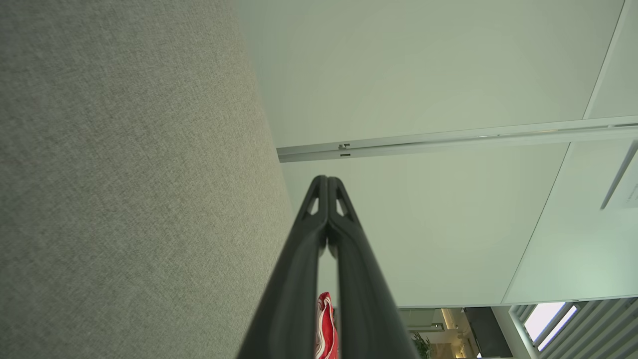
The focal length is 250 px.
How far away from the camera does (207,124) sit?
0.226 m

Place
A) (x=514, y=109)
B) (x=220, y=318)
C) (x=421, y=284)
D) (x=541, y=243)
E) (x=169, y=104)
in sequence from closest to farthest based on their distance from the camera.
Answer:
1. (x=169, y=104)
2. (x=220, y=318)
3. (x=514, y=109)
4. (x=541, y=243)
5. (x=421, y=284)

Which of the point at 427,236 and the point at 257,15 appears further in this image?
the point at 427,236

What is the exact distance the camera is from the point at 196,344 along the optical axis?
19.8 centimetres

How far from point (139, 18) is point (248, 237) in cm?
22.8

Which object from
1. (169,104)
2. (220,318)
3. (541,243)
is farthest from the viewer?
(541,243)

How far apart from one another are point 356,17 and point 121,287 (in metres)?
0.683

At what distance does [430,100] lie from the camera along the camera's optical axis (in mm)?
697

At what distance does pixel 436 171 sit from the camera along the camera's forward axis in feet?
2.690

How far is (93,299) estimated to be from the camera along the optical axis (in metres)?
0.127

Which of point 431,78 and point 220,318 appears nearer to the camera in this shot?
point 220,318

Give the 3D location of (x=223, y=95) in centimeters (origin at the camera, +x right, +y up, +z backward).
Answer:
(-9.8, 8.1, -25.6)

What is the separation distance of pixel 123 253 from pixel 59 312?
0.039m

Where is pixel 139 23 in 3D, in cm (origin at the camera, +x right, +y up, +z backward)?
(-12.1, 10.1, -16.0)

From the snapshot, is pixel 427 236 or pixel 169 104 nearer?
pixel 169 104

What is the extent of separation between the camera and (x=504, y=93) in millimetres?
669

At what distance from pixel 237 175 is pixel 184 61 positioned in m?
0.123

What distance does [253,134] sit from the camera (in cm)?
32.8

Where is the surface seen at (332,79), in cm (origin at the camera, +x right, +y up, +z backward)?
(4.3, 26.3, -68.5)

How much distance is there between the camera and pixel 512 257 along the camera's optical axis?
995 millimetres

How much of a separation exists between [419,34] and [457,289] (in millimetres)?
1131

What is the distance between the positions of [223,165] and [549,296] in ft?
5.228

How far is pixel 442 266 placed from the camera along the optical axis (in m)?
1.059
